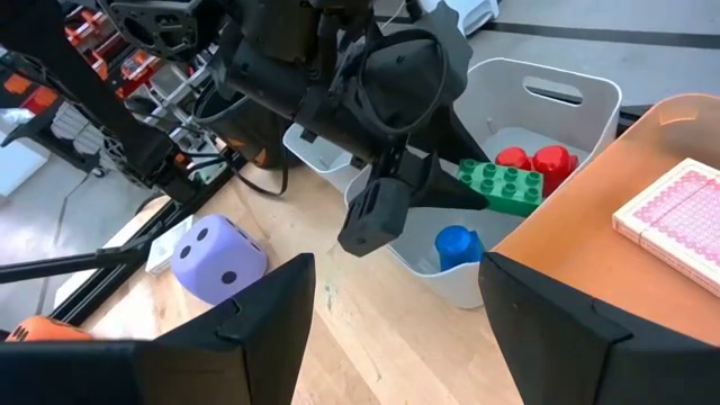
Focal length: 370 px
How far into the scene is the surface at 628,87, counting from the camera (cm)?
Roughly 131.5 cm.
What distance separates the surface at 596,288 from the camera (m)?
Depth: 0.251 m.
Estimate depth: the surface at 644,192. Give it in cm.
The depth is 25.2 cm.
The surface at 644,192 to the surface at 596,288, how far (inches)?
I'd say 3.0 in.
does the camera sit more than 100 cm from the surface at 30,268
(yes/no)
No
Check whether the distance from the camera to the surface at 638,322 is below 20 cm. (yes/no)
Yes
